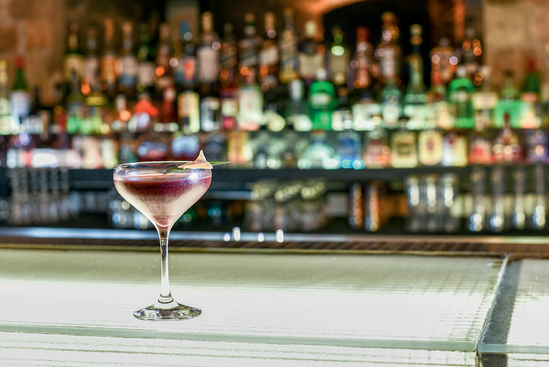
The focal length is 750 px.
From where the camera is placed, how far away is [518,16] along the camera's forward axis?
294cm

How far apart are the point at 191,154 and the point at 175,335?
246 cm

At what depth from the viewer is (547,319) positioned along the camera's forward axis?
654 mm

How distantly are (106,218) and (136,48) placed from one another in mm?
926

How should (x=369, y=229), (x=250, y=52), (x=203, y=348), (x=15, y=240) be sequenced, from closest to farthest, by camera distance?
(x=203, y=348) < (x=15, y=240) < (x=369, y=229) < (x=250, y=52)

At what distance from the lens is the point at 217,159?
286 centimetres

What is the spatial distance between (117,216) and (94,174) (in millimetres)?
226

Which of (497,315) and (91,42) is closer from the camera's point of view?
(497,315)

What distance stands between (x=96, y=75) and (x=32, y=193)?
620 millimetres

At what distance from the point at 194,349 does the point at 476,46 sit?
8.98 feet

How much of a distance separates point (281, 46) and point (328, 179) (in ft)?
1.95

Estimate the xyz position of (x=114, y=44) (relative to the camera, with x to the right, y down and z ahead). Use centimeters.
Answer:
(-78, -68, 366)

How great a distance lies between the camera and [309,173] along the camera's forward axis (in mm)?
2747

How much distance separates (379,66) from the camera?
3074mm

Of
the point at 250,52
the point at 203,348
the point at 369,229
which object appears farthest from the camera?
the point at 250,52

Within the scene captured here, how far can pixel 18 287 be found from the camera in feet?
2.79

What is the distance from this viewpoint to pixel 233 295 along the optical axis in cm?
79

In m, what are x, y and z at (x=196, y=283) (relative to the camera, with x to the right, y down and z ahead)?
(-0.09, 0.12, 0.87)

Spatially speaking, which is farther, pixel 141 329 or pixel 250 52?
pixel 250 52

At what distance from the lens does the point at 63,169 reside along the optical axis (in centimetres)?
300

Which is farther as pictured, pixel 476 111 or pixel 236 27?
pixel 236 27

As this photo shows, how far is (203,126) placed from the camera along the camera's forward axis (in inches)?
119

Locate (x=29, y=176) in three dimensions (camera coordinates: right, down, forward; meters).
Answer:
(-1.02, -0.03, 3.12)
